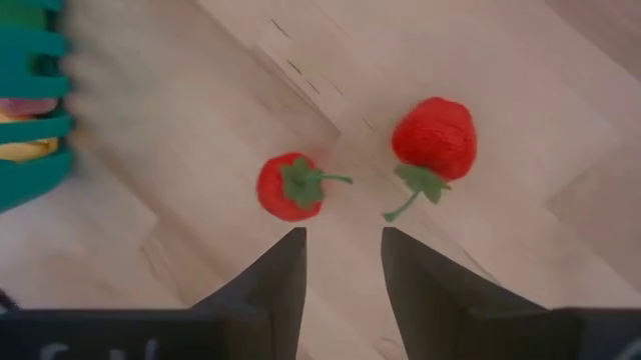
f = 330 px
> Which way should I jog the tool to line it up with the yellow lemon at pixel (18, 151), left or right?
Left
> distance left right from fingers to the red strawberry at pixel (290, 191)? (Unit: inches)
Left: 1.0 in
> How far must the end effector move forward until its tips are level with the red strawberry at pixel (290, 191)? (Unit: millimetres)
Approx. 59 mm
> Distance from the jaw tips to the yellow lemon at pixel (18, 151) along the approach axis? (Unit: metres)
Approx. 0.116 m
